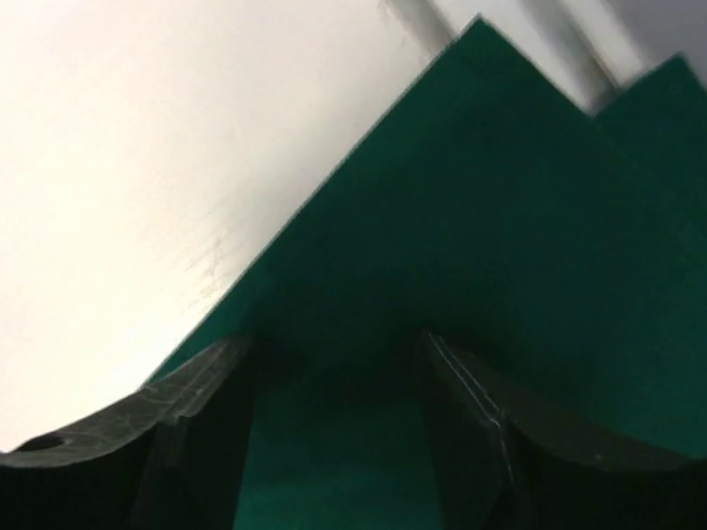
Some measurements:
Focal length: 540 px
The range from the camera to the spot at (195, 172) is 14.6 cm.
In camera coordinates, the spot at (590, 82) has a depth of 14.4 cm.
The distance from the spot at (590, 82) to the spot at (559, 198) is 3.4 cm.
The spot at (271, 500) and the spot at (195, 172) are 9.4 cm apart.
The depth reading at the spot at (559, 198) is 13.7 cm.
